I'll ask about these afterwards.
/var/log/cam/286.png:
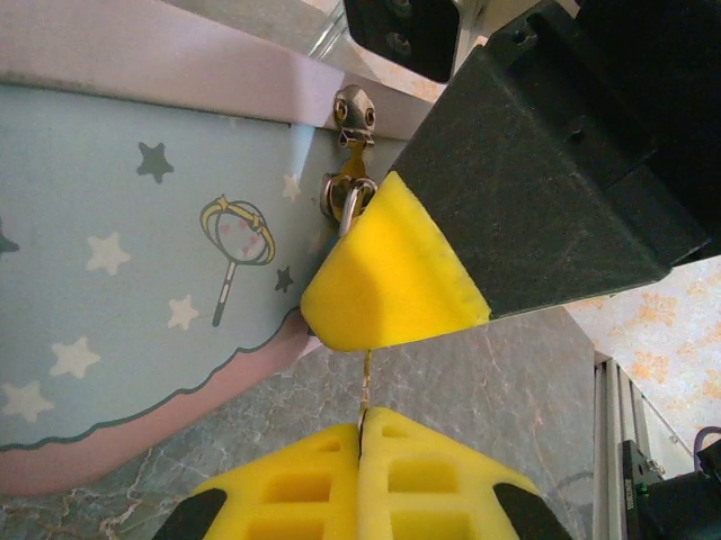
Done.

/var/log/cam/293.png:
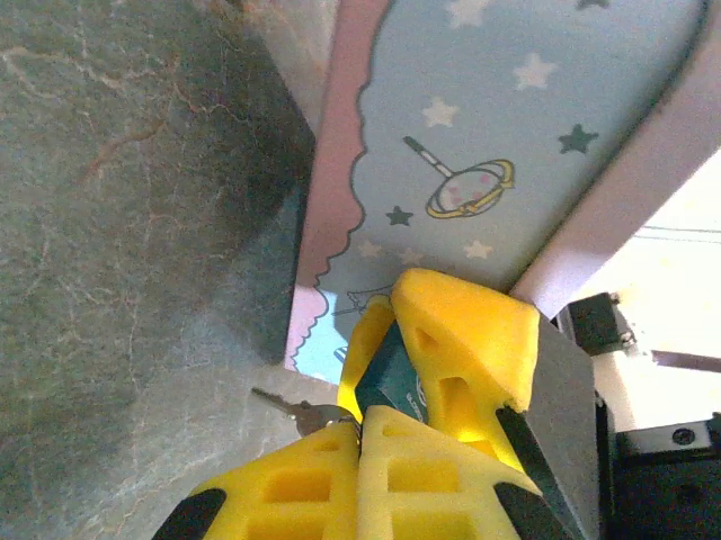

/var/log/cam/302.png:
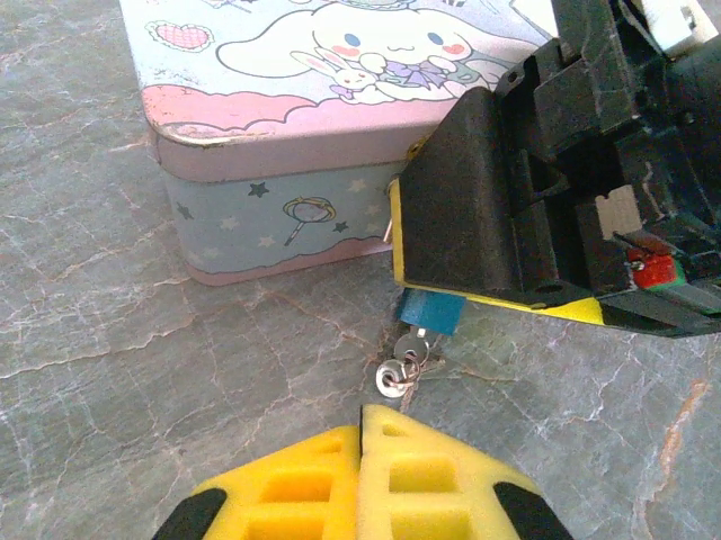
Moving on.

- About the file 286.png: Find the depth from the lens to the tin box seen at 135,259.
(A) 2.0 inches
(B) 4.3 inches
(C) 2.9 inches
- C
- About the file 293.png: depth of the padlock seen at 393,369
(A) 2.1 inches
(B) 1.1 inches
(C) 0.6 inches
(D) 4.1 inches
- D
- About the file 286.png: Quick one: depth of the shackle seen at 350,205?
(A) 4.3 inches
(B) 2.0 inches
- A
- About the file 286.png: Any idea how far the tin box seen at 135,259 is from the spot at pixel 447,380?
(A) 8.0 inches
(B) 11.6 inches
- B
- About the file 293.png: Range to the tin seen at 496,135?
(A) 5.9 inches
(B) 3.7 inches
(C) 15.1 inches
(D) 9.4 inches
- B
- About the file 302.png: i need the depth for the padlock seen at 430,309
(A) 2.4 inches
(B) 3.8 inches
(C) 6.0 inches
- C
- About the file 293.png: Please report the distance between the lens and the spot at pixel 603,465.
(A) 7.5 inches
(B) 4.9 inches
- B
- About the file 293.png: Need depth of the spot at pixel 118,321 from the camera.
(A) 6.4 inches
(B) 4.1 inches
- B
